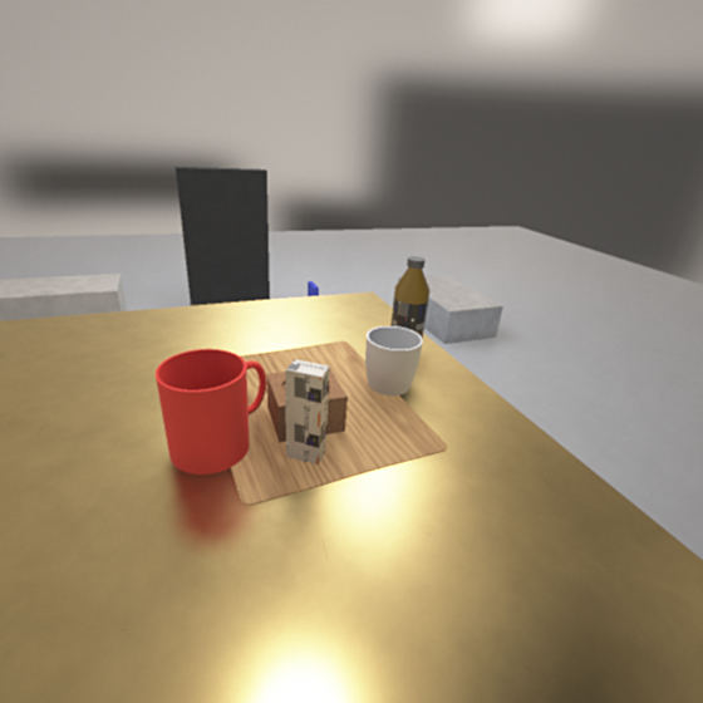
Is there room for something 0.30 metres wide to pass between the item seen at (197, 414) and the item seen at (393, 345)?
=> No
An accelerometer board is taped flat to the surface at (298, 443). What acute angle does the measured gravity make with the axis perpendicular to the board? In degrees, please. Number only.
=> 90
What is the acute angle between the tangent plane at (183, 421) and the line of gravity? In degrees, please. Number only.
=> 1
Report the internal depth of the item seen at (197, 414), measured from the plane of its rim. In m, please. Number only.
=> 0.11
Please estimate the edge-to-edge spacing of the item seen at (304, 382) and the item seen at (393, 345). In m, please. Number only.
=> 0.16
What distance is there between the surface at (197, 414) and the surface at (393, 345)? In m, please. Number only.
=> 0.36
